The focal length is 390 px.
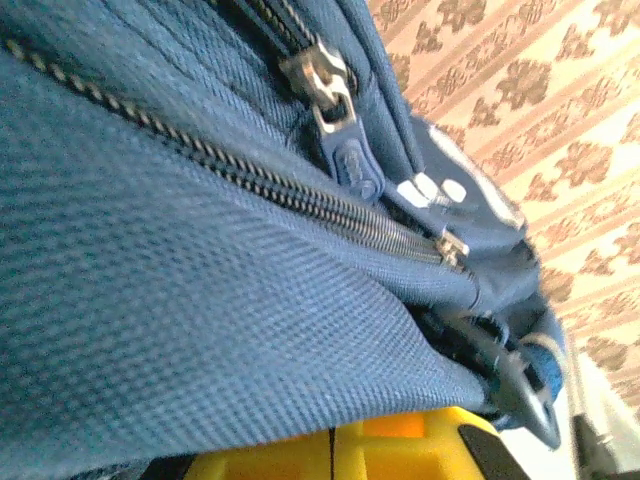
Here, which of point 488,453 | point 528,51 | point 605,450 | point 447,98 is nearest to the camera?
point 488,453

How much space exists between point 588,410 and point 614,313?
0.18m

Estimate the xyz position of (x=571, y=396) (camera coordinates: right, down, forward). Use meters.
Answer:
(0.308, 0.193, 0.478)

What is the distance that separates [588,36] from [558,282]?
1.145ft

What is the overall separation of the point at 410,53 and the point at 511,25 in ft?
0.46

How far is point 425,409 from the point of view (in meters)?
0.07

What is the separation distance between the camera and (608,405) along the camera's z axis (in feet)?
1.85

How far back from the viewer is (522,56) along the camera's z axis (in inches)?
21.01

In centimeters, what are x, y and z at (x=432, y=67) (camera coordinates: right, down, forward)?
(16.5, -26.3, 58.7)

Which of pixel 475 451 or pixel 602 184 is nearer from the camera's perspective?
pixel 475 451

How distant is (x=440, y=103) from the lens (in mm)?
600

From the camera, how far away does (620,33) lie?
1.584 feet

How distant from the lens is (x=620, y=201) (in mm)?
540

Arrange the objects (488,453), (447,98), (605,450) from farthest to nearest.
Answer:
(447,98) → (605,450) → (488,453)

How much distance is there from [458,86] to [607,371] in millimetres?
511

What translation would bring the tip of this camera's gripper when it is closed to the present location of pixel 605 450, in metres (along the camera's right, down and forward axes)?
(0.312, 0.199, 0.336)

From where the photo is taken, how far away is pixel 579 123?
1.742 ft

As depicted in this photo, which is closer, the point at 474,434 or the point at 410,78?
the point at 474,434

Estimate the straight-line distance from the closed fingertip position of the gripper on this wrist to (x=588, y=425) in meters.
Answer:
0.49

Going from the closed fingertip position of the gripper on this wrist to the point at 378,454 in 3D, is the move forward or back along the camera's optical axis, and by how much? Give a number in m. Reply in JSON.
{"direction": "back", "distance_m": 0.036}

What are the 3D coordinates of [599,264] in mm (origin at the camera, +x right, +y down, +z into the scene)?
(413, 36, 576)

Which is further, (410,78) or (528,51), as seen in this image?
(410,78)

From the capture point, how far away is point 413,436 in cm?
6.2

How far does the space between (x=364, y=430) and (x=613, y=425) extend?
653 millimetres

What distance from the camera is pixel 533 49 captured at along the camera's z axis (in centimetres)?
52.5

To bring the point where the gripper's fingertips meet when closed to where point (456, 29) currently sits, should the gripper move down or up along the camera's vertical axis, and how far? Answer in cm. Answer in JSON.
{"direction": "up", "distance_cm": 33.9}

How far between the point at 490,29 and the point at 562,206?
0.902 ft
